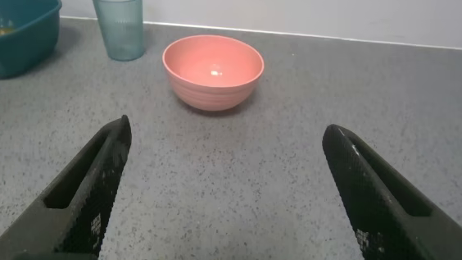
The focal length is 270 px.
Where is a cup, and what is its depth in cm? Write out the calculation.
Location: (119, 25)
Edges: (100, 27), (142, 25)
Size in the image = sqrt((142 - 100)^2 + (27 - 25)^2) = 42 px
Real size ≈ 7.3 cm
Depth = focal length * real size / size in the image = 270 * 7.3 / 42 = 46.9 cm
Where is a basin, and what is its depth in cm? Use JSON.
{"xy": [26, 43], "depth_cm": 41.6}
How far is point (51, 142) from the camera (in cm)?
35.1
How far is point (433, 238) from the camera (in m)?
0.07
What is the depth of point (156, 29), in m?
0.61
